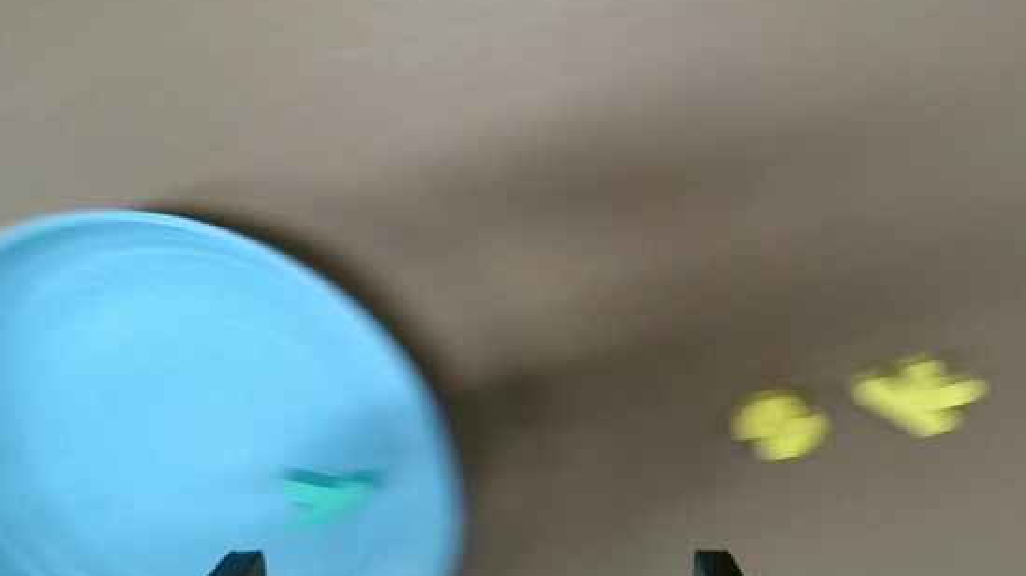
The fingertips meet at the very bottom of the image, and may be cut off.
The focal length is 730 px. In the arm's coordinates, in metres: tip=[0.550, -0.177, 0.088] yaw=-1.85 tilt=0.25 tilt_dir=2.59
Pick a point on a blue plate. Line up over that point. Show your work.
Blue plate: pixel (159, 397)
Where the gripper would land: (516, 384)
Gap right in the image ≈ -0.126 m
Gap up in the image ≈ -0.003 m
Image right, in the arm's axes = (cos(yaw), sin(yaw)) = (cos(-1.85), sin(-1.85)) = (-0.276, -0.961)
Image up, in the arm's axes = (-sin(yaw), cos(yaw)) = (0.961, -0.276)
Move = gap right × image right + gap up × image up = -0.126 × (-0.276, -0.961) + (-0.003) × (0.961, -0.276) = (0.032, 0.122) m
Goal = tip + move = (0.550, -0.177) + (0.032, 0.122) = (0.582, -0.055) m
Distance to move = √(0.032² + 0.122²) = 0.126 m
Lined up to begin with (within 0.02 m)? 0.126 ≥ 0.02, so no
